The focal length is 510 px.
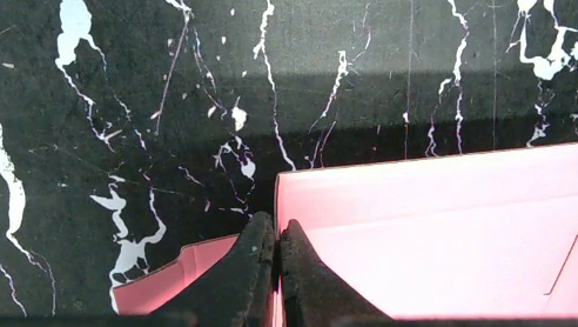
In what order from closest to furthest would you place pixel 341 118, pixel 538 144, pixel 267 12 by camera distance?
pixel 267 12 < pixel 341 118 < pixel 538 144

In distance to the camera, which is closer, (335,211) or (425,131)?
(335,211)

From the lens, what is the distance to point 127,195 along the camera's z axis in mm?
205

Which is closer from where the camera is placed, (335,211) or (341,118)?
(335,211)

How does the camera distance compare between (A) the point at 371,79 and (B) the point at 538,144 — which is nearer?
(A) the point at 371,79

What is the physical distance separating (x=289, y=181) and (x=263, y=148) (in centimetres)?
5.6

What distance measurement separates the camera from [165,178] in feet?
0.672

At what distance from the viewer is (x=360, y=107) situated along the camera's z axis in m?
0.208

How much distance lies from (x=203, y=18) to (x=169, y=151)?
0.053 meters

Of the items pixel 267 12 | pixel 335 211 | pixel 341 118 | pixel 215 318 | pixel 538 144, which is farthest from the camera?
pixel 538 144

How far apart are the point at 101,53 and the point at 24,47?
0.087 feet

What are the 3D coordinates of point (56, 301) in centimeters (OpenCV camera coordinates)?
(-10.0, 6.0, 21.8)

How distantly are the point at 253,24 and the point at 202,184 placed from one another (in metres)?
0.067

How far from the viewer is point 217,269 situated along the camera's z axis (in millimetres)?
101

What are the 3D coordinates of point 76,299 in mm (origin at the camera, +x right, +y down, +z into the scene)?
(-92, 59, 219)

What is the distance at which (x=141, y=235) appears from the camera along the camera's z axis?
0.213 m

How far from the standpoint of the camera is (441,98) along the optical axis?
8.36 inches

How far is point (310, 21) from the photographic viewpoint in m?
0.192

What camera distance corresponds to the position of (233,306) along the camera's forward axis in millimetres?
82

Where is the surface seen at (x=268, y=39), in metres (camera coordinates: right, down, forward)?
(-0.008, -0.047, 0.192)

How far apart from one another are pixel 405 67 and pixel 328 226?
78 mm

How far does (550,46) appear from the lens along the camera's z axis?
21.2 cm

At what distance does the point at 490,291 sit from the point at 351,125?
8.8 cm
